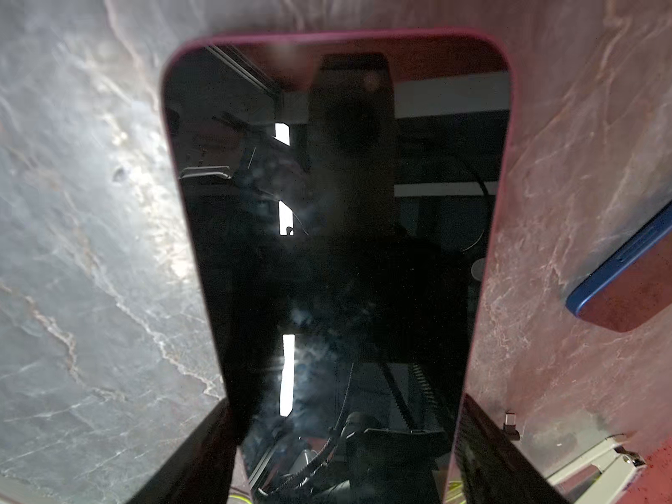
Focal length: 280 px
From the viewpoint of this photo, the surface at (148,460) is 0.16 m away.
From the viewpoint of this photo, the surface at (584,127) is 0.09 m away.
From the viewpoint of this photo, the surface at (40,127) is 0.07 m away.
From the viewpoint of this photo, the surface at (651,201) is 0.12 m away.
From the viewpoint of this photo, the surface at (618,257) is 0.13 m away.
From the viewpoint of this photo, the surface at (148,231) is 0.09 m away.
